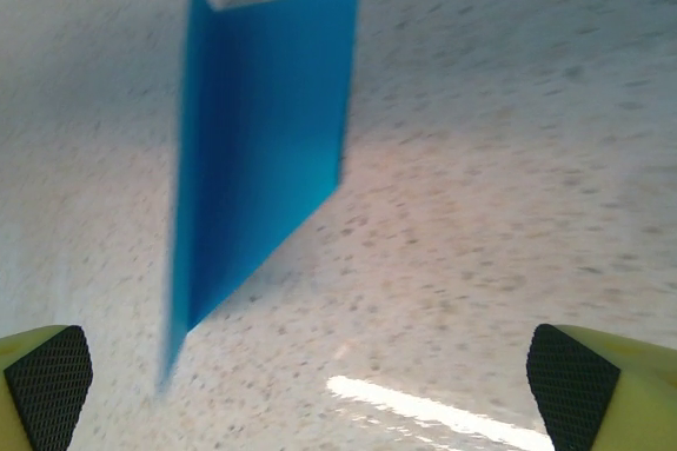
The gripper-frame move from the fingertips to the blue paper sheet located at <267, 65> is 2.1 centimeters left, 1.6 centimeters up and 18.1 centimeters forward.
